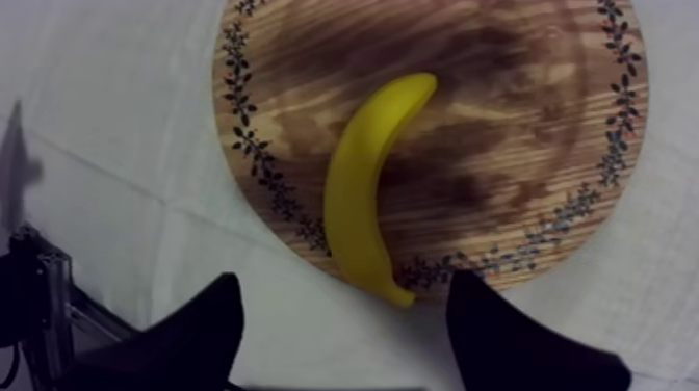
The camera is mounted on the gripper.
The camera is separated from the board near x=521, y=136 by 24.7 centimeters.
Between the point at x=641, y=155 and the point at x=275, y=359, the greater distance from the camera belongs to the point at x=275, y=359.
The estimated depth of the banana near x=364, y=187 from the camera is 23.9 centimeters.
Seen from the camera, the point at x=442, y=285 lies at a depth of 26.2 centimeters.
The estimated depth of the point at x=372, y=350 from the camera is 29.4 centimeters.
The point at x=468, y=211 lies at roughly 25.9 centimeters from the camera.
